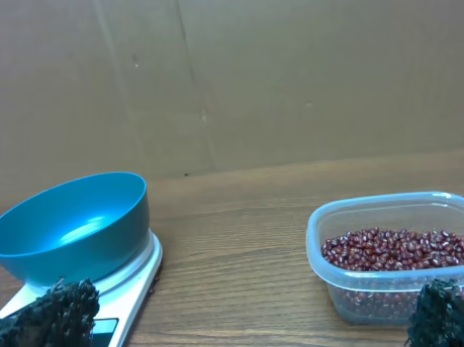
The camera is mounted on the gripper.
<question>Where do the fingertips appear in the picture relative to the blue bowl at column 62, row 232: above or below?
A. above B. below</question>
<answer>B</answer>
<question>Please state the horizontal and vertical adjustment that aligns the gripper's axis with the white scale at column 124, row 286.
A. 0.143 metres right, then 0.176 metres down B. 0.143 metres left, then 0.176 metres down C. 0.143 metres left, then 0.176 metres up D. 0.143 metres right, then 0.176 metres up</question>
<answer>B</answer>
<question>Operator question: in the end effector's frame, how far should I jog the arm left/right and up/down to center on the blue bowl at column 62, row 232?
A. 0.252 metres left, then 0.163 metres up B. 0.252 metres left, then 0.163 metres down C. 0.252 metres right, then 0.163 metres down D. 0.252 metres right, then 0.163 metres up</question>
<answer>B</answer>
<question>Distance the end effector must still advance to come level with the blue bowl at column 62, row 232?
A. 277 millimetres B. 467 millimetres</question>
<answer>A</answer>
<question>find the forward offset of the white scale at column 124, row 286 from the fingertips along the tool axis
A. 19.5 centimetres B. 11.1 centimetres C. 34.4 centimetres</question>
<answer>A</answer>
